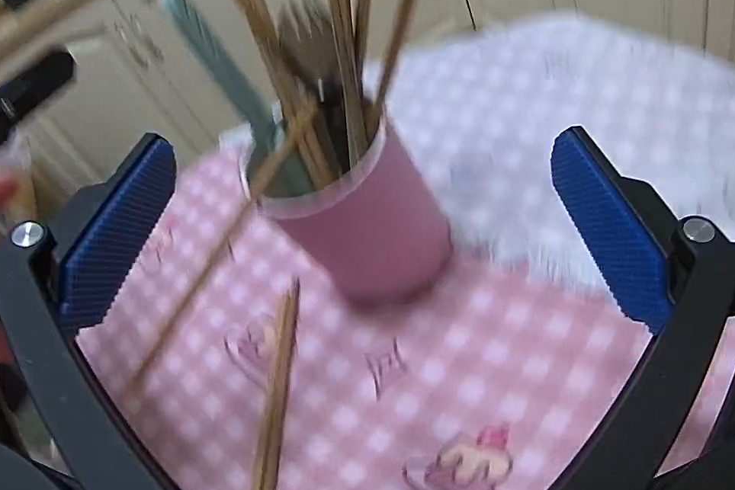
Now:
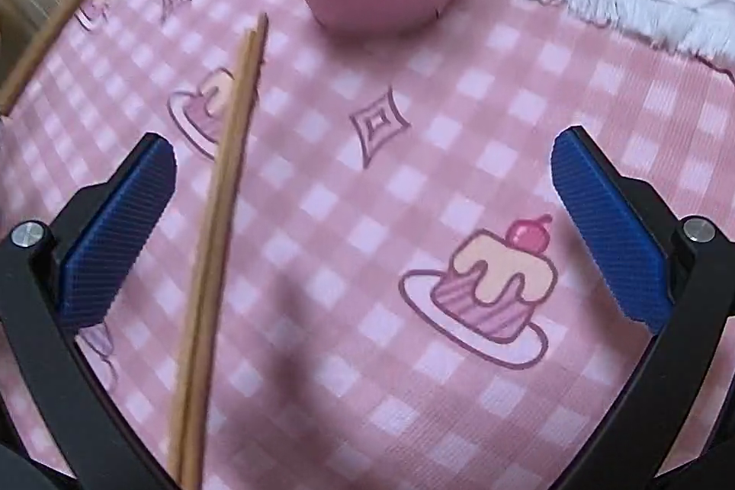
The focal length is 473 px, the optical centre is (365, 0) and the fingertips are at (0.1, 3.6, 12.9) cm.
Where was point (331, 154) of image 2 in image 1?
[353, 386]
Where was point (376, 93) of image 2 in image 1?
[384, 343]
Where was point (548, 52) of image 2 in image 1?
[513, 309]
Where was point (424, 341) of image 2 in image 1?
out of view
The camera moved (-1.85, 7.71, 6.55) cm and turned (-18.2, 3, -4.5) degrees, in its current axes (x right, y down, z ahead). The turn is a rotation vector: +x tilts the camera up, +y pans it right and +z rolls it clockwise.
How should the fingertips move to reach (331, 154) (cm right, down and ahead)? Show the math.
Match in image 1: (353, 386)
Lens distortion: too large to triangulate
Estimated depth ≈ 18.2 cm
Right of the camera ≈ -1.3 cm
Down from the camera ≈ 6.2 cm
From the fingertips = (right, down, depth) − fingertips = (-1.3, 6.2, 18.2) − (0.1, 3.6, 12.9) = (-1.4, 2.6, 5.3) cm
Would the fingertips close on that exact spot? no
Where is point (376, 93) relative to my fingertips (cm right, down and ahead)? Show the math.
Match in image 1: (384, 343)
Lens distortion: too large to triangulate
Estimated depth ≈ 19.6 cm
Right of the camera = (x − centre x) × depth ÷ focal length = (376 − 365) × 19.6 ÷ 473 = 0.5 cm
Down from the camera = (y − centre y) × depth ÷ focal length = (93 − 0) × 19.6 ÷ 473 = 3.9 cm
From the fingertips = (right, down, depth) − fingertips = (0.5, 3.9, 19.6) − (0.1, 3.6, 12.9) = (0.4, 0.3, 6.7) cm
Would the fingertips close on that exact spot? no
